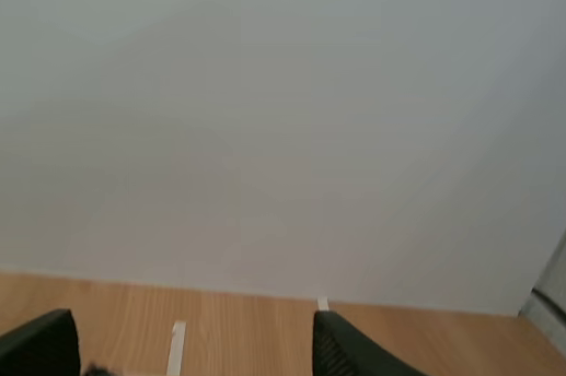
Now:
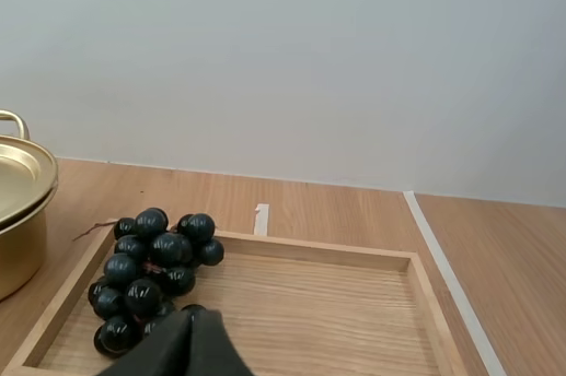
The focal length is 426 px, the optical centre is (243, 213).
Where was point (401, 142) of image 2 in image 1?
[313, 257]
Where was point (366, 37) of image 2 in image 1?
[277, 168]
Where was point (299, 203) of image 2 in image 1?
[216, 320]
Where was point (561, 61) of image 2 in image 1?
[448, 193]
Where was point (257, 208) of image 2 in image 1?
[174, 328]
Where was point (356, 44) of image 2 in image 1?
[268, 173]
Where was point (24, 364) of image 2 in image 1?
out of view
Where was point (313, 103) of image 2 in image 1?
[229, 222]
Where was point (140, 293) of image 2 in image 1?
out of view
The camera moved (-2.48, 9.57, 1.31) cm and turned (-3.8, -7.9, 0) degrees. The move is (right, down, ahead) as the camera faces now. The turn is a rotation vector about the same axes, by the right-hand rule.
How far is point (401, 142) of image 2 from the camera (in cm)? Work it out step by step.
Match in image 1: (313, 257)
Lens distortion: small
Corrected for the turn = (313, 257) rotated by (3.8, 7.9, 0) degrees = (375, 230)
Shift in y = 230 - 142 = 88 px
Pixels from centre = 230 - 213 = 17 px
Depth = (focal length × move down - pixels from centre × move ahead) / shift = (426 × 9.57 - 17 × 1.31) / 88 = (4076.82 - 22.27) / 88 = 4054.55 / 88 = 46.1 cm
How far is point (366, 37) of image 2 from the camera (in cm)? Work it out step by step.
Match in image 1: (277, 168)
Lens distortion: small
Corrected for the turn = (277, 168) rotated by (3.8, 7.9, 0) degrees = (338, 138)
Shift in y = 138 - 37 = 101 px
Pixels from centre = 138 - 213 = -75 px
Depth = (focal length × move down - pixels from centre × move ahead) / shift = (426 × 9.57 - (-75) × 1.31) / 101 = (4076.82 - (-98.25)) / 101 = 4175.07 / 101 = 41.3 cm
